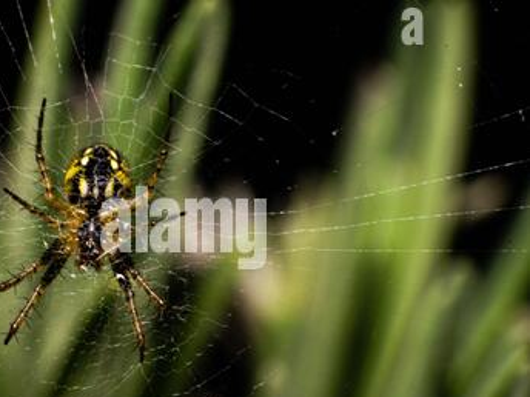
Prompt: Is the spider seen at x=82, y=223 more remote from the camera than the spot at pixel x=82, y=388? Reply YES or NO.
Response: YES.

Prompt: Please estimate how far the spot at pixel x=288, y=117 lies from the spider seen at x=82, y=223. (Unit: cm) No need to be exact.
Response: Roughly 2 cm.

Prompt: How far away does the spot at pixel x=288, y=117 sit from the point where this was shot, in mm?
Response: Around 93 mm.

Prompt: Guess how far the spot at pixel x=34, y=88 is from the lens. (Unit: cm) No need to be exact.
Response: Looks like 9 cm.

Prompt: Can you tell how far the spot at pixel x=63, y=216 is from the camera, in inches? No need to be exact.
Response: It's 4 in away.

